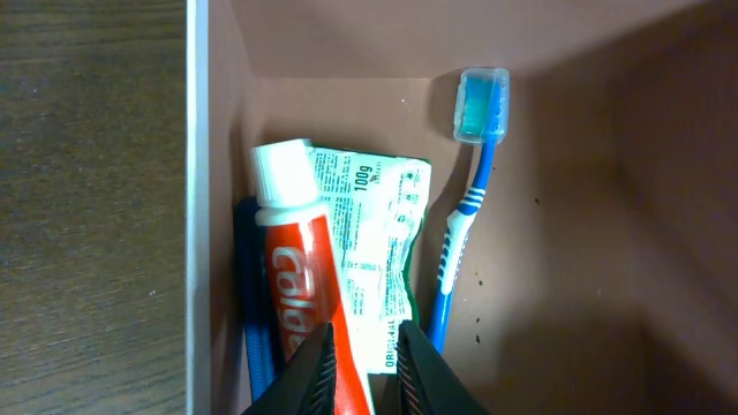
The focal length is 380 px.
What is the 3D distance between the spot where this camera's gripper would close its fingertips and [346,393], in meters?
0.034

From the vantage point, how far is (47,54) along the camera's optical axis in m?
0.166

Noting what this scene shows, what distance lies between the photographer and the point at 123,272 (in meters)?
0.159

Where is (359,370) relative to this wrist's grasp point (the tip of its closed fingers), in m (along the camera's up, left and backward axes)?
(-0.020, 0.003, -0.029)

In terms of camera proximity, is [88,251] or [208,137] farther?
[88,251]

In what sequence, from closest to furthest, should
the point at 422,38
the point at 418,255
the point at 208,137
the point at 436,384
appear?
the point at 436,384, the point at 208,137, the point at 422,38, the point at 418,255

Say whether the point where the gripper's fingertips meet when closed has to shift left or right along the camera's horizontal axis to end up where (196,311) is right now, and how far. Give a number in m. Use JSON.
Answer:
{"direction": "left", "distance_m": 0.036}

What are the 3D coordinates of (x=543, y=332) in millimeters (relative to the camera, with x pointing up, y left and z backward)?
(-61, -85, -182)

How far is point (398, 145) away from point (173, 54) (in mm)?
114

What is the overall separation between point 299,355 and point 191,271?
0.096ft

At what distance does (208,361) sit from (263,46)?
0.394 feet

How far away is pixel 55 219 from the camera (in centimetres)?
15.8

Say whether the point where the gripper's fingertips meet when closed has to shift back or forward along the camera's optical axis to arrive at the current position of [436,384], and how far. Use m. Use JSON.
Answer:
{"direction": "back", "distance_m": 0.032}

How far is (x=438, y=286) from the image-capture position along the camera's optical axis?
0.171m

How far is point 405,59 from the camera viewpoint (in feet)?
0.554

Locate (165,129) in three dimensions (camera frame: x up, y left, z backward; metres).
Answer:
(0.036, 0.093, -0.169)

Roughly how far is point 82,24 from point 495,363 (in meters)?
0.248

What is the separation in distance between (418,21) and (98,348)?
184mm

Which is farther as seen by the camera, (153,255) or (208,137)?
(153,255)

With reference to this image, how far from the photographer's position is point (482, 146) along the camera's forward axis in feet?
0.600

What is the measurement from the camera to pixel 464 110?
0.182 meters

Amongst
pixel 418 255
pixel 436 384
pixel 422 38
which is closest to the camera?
pixel 436 384

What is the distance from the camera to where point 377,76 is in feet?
0.600

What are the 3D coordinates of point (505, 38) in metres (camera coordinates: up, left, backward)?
(0.072, -0.057, -0.157)

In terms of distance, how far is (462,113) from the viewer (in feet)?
0.596

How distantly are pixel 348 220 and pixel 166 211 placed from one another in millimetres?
85
